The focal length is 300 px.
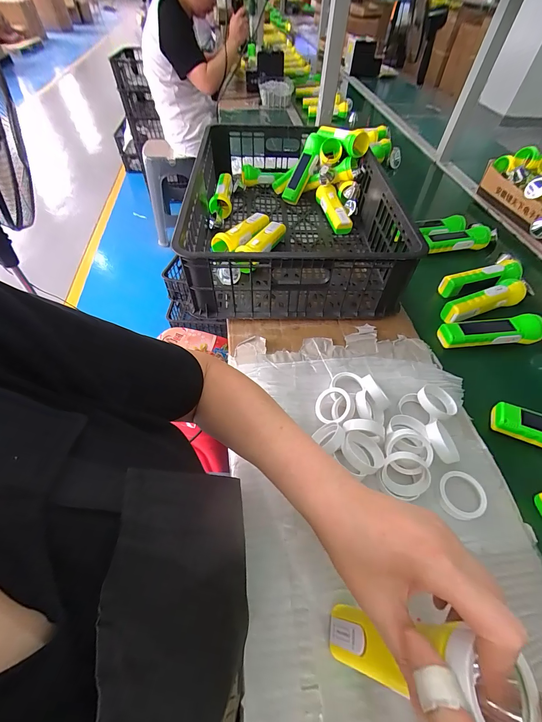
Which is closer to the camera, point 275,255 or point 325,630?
point 325,630

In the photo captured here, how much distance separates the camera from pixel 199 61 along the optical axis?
775 mm

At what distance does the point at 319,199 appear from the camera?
2.282 ft

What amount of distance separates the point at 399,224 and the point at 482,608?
0.510m

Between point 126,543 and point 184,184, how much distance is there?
1.642m

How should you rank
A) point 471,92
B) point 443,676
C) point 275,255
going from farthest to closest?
point 471,92, point 275,255, point 443,676

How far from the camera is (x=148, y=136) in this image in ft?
4.052

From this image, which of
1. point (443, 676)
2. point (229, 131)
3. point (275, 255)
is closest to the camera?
point (443, 676)

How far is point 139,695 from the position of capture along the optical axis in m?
0.136

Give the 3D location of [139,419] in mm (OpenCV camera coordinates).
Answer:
(-97, 43, 223)

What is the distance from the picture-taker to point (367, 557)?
19.5cm

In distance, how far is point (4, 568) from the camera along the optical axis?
12.7cm

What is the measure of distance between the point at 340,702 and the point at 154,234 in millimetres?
1826

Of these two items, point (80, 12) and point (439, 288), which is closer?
point (439, 288)

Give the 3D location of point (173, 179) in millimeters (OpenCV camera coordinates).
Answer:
(-475, -889, 1472)

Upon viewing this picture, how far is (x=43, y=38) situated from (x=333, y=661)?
2413 mm

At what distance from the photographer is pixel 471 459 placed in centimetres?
38.0

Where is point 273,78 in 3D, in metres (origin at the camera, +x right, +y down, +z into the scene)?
(0.007, -0.735, 0.780)

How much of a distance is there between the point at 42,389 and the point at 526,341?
2.028ft

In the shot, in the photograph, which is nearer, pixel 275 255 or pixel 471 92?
pixel 275 255

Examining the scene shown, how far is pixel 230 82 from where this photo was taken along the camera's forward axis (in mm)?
886

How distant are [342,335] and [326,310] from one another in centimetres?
5.7

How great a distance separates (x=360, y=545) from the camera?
198 millimetres
